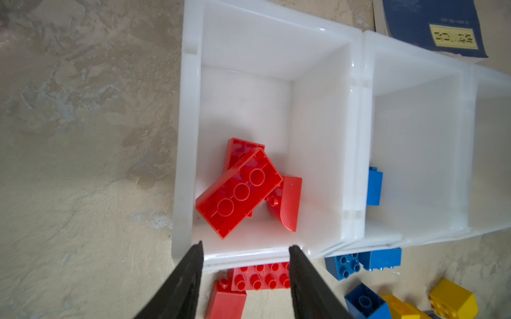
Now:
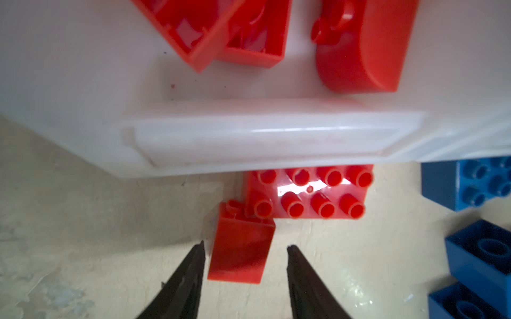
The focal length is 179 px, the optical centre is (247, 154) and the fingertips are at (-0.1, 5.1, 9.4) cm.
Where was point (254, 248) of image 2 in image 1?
[234, 310]
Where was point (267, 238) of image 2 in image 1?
[242, 303]
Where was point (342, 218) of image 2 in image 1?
[281, 288]
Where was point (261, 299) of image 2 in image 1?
out of view
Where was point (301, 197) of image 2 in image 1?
[260, 277]
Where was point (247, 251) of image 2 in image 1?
[230, 312]
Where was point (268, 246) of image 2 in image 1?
[242, 308]
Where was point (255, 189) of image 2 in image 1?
[237, 274]
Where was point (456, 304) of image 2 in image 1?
out of view
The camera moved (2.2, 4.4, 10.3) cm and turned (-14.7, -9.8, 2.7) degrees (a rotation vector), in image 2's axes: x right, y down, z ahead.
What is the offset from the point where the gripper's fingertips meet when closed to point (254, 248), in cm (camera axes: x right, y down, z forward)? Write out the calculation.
Same point in image 1: (234, 310)
Lens distortion: small
Corrected for the turn = (234, 310) rotated by (14.7, 9.8, -2.7) degrees = (270, 243)
Shift in x = 270 − 254 = 16 px
Pixels from centre = 270 − 247 = 23 px
Depth = (focal length × move right − pixels from centre × move ahead) ÷ shift = (179 × 2.2 − 23 × 10.3) ÷ 16 = (393.8 − 236.9) ÷ 16 = 156.9 ÷ 16 = 9.8 cm
Right of the camera ≈ 0.4 cm
Down from the camera ≈ 4.8 cm
From the fingertips = (right, down, depth) − fingertips = (0.4, 4.8, 9.8) − (-0.1, 5.1, 9.4) = (0.5, -0.3, 0.4) cm
Would the fingertips close on that exact spot? yes
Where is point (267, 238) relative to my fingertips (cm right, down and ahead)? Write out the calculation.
Same point in image 1: (242, 303)
Lens distortion: small
Corrected for the turn = (242, 303) rotated by (14.7, 9.8, -2.7) degrees = (276, 238)
Shift in x = 276 − 267 = 9 px, too small to triangulate
Estimated depth ≈ 10.0 cm
Right of the camera ≈ 1.2 cm
Down from the camera ≈ 4.4 cm
From the fingertips = (right, down, depth) − fingertips = (1.2, 4.4, 10.0) − (-0.1, 5.1, 9.4) = (1.3, -0.7, 0.6) cm
Would the fingertips close on that exact spot? maybe
